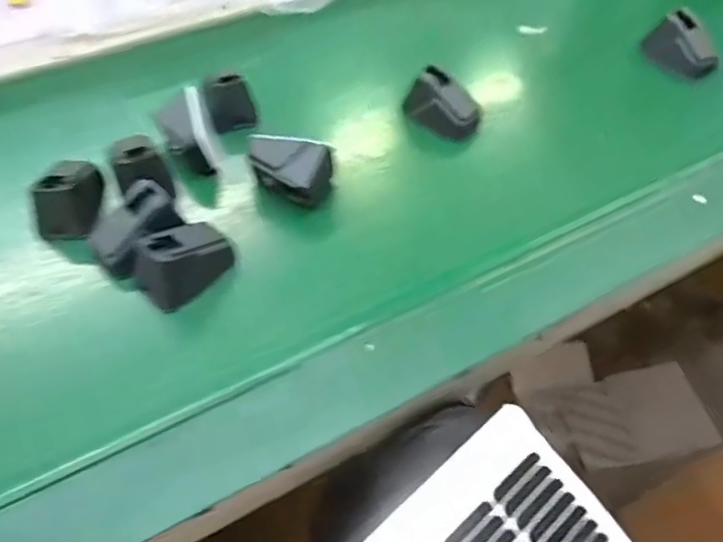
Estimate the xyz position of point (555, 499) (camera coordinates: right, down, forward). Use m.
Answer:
(0.105, 0.125, 0.318)

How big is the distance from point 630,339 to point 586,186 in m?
0.316

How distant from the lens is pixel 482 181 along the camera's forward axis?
128.8 centimetres

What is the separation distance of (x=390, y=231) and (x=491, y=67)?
416 mm

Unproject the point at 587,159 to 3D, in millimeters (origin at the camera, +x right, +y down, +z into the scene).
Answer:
(448, -224, 1166)

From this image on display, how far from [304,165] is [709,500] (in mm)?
620

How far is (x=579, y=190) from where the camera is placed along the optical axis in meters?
1.204

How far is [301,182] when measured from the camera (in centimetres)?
42.5

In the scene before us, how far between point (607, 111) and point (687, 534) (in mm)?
733

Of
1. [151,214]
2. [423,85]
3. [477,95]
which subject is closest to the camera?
[151,214]

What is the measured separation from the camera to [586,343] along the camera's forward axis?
1179mm

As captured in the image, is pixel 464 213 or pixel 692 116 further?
pixel 464 213

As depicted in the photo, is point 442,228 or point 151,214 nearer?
point 151,214

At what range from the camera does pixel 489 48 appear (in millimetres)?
1178

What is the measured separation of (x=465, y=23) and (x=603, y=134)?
35.2cm

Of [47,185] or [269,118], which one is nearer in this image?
[47,185]

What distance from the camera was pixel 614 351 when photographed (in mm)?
1156

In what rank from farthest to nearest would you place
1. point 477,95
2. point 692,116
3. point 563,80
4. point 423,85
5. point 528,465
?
point 477,95 > point 563,80 > point 692,116 > point 423,85 > point 528,465

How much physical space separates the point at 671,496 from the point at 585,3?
0.813 meters

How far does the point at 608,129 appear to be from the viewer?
43.94 inches

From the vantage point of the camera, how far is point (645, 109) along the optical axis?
1056 millimetres

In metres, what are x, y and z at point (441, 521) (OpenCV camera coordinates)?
(0.042, 0.133, 0.304)

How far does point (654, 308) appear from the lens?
121.6 centimetres
